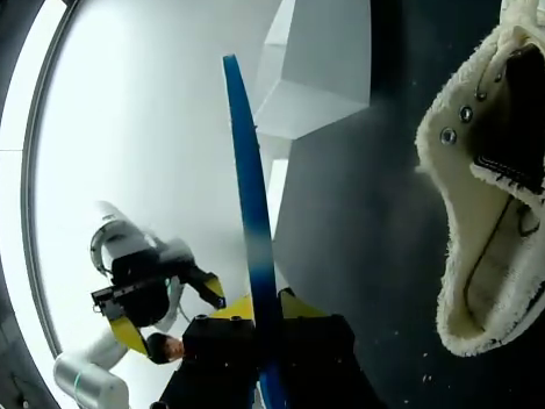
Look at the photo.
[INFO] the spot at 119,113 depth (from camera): 130 cm
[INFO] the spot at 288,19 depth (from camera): 48 cm
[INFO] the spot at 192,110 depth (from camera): 142 cm
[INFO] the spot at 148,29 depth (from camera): 120 cm
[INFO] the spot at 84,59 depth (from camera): 113 cm
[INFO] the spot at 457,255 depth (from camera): 12 cm
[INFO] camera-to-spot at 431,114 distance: 10 cm
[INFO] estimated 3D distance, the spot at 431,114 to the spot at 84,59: 201 cm
